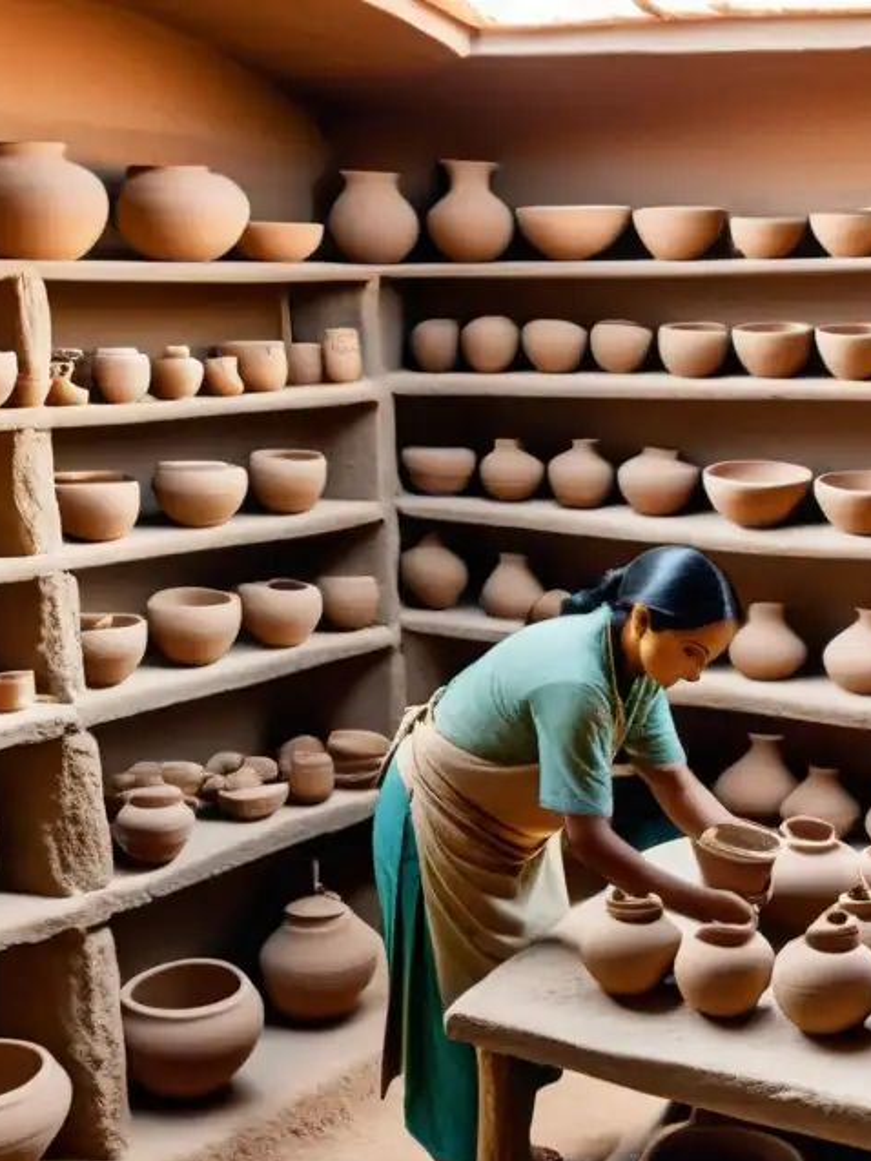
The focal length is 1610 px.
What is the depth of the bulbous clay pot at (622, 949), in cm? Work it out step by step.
Edges: (619, 890), (619, 998)
Actual span ≈ 20.4 cm
Span in pixels = 998 - 890 = 108 px
Distance = focal length × actual span / span in pixels = 1610 × 20.4 / 108 = 304.1 cm
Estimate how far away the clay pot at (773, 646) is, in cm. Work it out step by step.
Edges: (729, 649), (807, 649)
Actual span ≈ 20.7 cm
Span in pixels = 807 - 729 = 78 px
Distance = focal length × actual span / span in pixels = 1610 × 20.7 / 78 = 427.3 cm
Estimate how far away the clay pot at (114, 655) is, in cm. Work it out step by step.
Edges: (111, 612), (111, 687)
Actual span ≈ 18.0 cm
Span in pixels = 687 - 612 = 75 px
Distance = focal length × actual span / span in pixels = 1610 × 18.0 / 75 = 386.4 cm
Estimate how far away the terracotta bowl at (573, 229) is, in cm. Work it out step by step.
Edges: (516, 222), (629, 222)
Actual span ≈ 30.8 cm
Span in pixels = 629 - 516 = 113 px
Distance = focal length × actual span / span in pixels = 1610 × 30.8 / 113 = 438.8 cm
